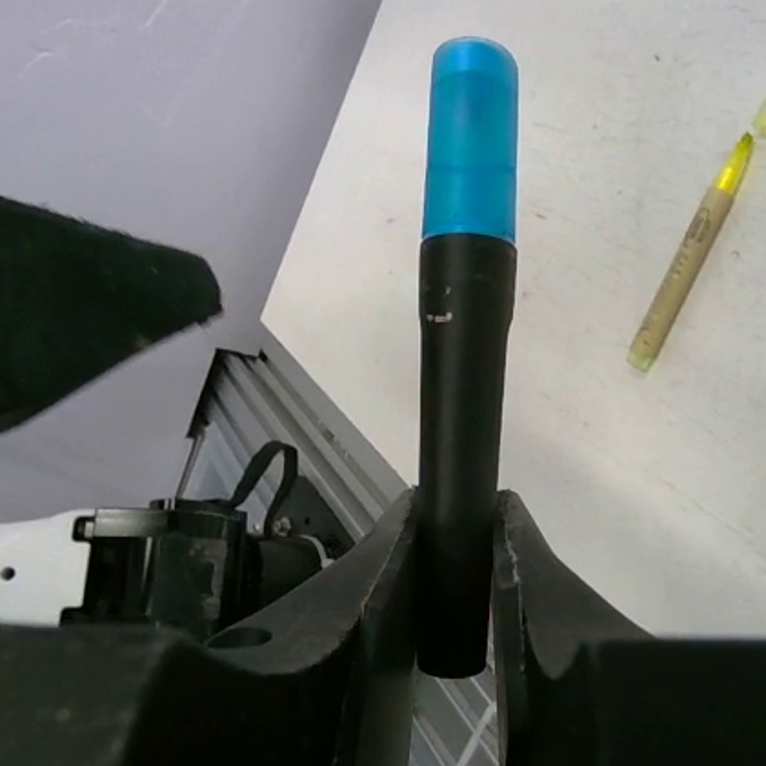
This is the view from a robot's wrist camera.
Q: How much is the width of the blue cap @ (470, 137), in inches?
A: It measures about 0.6 inches.
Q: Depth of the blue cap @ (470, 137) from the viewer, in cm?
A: It's 11.7 centimetres away.
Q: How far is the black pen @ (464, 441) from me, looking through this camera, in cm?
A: Close to 11.6 centimetres.
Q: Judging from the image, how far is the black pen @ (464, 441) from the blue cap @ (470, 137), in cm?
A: Just about 5.0 centimetres.
